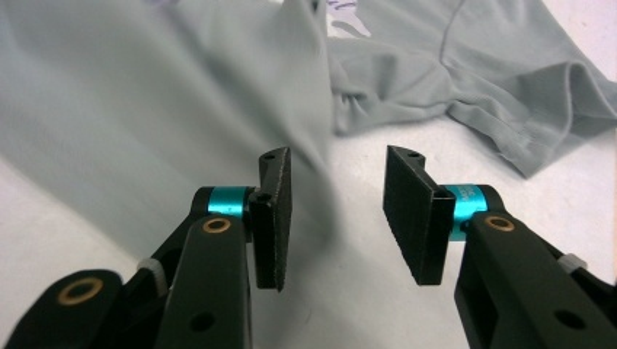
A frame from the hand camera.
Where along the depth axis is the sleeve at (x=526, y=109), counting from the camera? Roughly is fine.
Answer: around 168 mm
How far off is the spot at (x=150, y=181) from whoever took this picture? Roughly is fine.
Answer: around 136 mm
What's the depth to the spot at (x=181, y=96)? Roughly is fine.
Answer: around 161 mm
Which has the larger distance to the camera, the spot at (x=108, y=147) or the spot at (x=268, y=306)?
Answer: the spot at (x=108, y=147)
